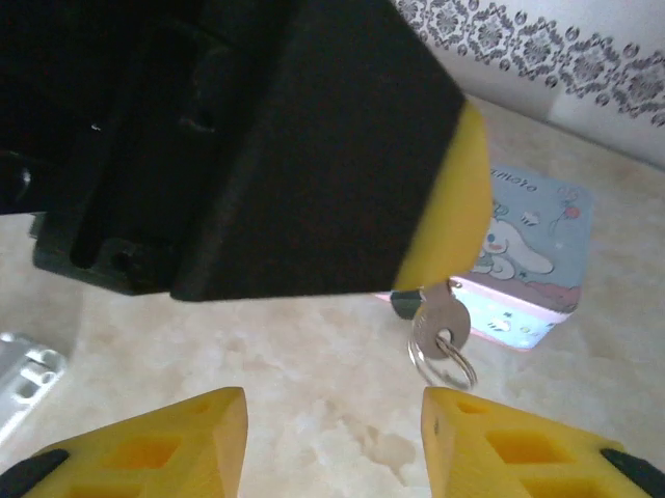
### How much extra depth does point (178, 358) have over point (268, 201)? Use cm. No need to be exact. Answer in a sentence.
Relative to the camera, point (178, 358) is deeper than point (268, 201) by 28 centimeters.

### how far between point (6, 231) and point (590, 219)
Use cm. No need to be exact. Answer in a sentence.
The straight-line distance between point (6, 231) and point (590, 219) is 56 centimeters.

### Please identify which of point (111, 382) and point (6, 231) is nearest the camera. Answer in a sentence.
Measured from the camera, the closer of point (111, 382) and point (6, 231) is point (111, 382).

